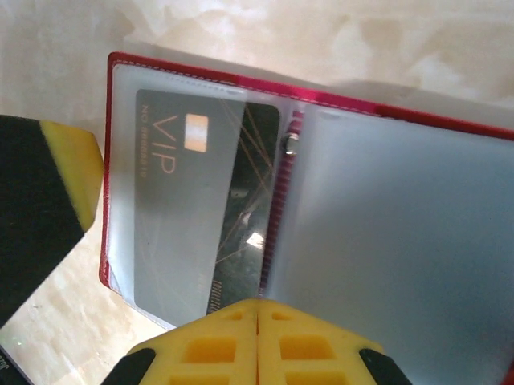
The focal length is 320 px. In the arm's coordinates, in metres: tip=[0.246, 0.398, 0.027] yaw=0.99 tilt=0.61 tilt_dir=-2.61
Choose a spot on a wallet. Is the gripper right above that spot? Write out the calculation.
Wallet: at (385, 232)
Going straight down, the gripper lands at: (276, 298)
Gap right in the image ≈ 0.032 m
Gap up in the image ≈ 0.028 m
Image right, in the arm's axes = (cos(yaw), sin(yaw)) = (cos(0.99), sin(0.99)) = (0.549, 0.836)
Image up, in the arm's axes = (-sin(yaw), cos(yaw)) = (-0.836, 0.549)
Move = gap right * image right + gap up * image up = 0.032 * (0.549, 0.836) + 0.028 * (-0.836, 0.549) = (-0.006, 0.042) m
New position = tip + move = (0.246, 0.398) + (-0.006, 0.042) = (0.240, 0.440) m
Length of the move = sqrt((-0.006)^2 + 0.042^2) = 0.042 m
Lined up (within 0.02 m)? 0.042 >= 0.02, so no
